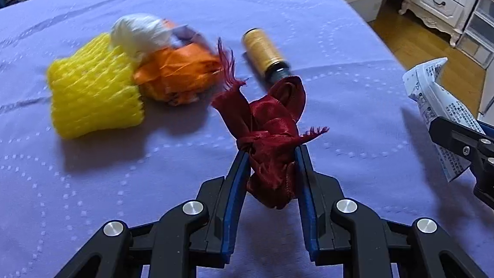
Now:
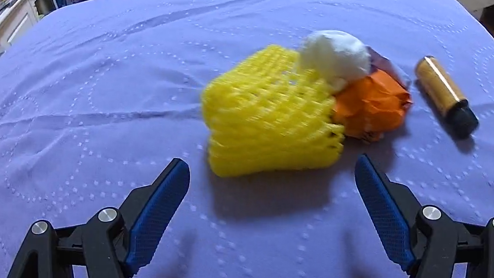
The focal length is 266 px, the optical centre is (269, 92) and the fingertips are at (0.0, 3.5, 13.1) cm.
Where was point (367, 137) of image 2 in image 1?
[173, 100]
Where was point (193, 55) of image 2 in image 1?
[63, 52]
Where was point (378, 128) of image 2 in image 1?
[178, 89]
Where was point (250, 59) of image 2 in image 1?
[86, 45]
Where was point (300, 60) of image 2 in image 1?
[111, 40]
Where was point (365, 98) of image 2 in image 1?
[162, 65]
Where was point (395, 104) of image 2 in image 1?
[194, 69]
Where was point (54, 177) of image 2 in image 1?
out of view
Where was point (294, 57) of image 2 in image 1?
[108, 39]
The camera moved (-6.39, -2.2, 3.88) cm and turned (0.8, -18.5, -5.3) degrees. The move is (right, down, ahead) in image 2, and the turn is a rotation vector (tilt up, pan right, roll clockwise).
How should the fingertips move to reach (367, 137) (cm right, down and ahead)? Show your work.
Same point in image 1: (173, 100)
Lens distortion: too large to triangulate
Estimated depth ≈ 14.3 cm
Right of the camera ≈ 5.6 cm
Down from the camera ≈ 2.6 cm
From the fingertips = (right, down, depth) - fingertips = (5.6, 2.6, 14.3) - (0.0, 3.5, 13.1) = (5.6, -0.9, 1.2) cm
Between the fingers? no
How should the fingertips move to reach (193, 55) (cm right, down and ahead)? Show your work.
Same point in image 1: (63, 52)
Lens distortion: too large to triangulate
Estimated depth ≈ 23.5 cm
Right of the camera ≈ -6.9 cm
Down from the camera ≈ -3.3 cm
From the fingertips = (right, down, depth) - fingertips = (-6.9, -3.3, 23.5) - (0.0, 3.5, 13.1) = (-6.9, -6.8, 10.4) cm
Between the fingers? no
